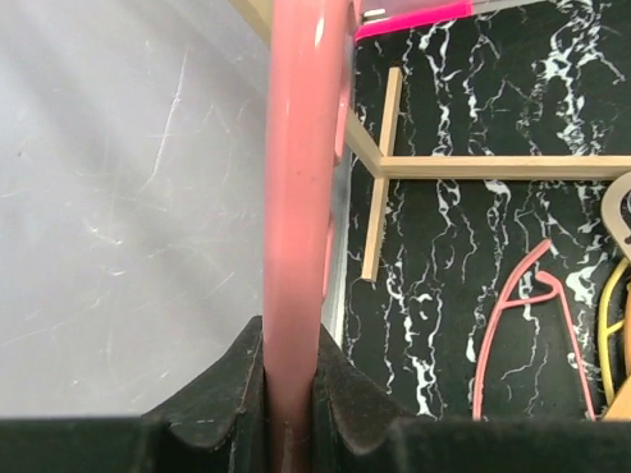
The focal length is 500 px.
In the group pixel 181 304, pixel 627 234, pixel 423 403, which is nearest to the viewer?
pixel 181 304

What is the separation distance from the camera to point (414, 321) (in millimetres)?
580

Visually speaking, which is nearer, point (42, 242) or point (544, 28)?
point (42, 242)

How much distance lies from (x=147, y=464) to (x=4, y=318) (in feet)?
0.863

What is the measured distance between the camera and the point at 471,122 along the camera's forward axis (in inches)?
24.29

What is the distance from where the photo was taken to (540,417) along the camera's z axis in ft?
1.663

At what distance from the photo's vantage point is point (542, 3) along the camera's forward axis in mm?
623

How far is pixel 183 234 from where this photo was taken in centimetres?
37.8

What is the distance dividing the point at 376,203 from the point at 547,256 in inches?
7.77

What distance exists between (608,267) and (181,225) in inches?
16.85

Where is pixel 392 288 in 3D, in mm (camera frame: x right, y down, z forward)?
(91, 62, 600)

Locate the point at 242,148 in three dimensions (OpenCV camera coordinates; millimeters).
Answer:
(-65, -78, 451)

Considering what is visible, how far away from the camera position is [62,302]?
0.279 meters

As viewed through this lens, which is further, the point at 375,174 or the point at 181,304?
the point at 375,174

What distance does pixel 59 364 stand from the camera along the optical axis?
27.7 cm

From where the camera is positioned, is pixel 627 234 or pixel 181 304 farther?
pixel 627 234

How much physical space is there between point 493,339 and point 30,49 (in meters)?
0.491

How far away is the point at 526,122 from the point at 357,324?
0.305 m

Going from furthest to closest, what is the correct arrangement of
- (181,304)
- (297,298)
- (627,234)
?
(627,234), (181,304), (297,298)

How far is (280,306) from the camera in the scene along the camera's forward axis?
10.1cm

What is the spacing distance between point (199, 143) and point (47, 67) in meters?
0.136

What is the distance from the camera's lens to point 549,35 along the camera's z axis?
60.9 centimetres

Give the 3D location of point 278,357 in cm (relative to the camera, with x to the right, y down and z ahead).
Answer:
(-0.7, 2.4, 9.9)
